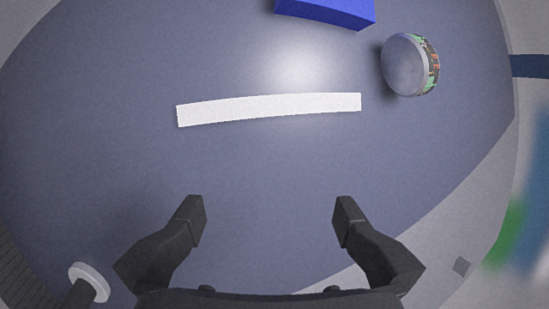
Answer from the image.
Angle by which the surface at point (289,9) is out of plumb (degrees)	0
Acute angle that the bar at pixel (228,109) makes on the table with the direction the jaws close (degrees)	5
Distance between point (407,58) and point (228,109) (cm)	22.0
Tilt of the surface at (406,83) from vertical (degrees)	0
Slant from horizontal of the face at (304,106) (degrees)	0
